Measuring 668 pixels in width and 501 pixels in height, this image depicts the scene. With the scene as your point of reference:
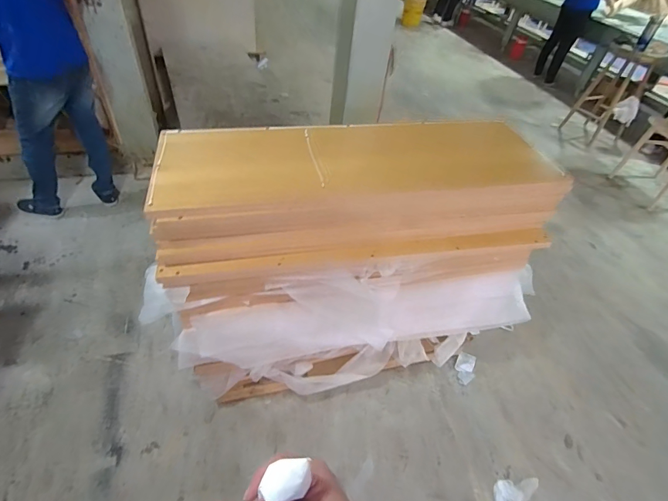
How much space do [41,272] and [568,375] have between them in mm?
2482

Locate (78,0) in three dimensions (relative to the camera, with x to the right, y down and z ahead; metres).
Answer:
(-1.209, -1.180, 1.724)

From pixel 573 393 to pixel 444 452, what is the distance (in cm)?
64.5

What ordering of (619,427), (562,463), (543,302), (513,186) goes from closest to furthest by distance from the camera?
(513,186) < (562,463) < (619,427) < (543,302)

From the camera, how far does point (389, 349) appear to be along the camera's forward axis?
1.441m

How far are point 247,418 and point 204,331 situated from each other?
0.465 metres

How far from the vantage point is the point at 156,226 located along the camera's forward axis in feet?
2.966

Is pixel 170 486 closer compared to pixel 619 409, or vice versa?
pixel 170 486

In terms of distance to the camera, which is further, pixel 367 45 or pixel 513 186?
pixel 367 45

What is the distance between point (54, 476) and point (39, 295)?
2.745 ft

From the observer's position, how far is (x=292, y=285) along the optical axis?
43.13 inches

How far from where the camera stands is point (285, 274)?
1059 millimetres

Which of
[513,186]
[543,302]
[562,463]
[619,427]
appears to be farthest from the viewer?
[543,302]

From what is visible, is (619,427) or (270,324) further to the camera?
(619,427)

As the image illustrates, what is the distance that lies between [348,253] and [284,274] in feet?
0.648

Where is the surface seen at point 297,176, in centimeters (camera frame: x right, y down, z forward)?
(-10.4, -20.4, 101.8)

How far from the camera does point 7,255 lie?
1765mm

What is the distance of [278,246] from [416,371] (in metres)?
0.932

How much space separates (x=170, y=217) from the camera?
89.7 centimetres

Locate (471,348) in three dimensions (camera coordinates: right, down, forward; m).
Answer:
(0.623, 0.445, 1.669)

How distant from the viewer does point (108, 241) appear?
190.6 centimetres

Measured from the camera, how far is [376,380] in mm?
1510

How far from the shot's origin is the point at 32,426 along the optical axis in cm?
125.0
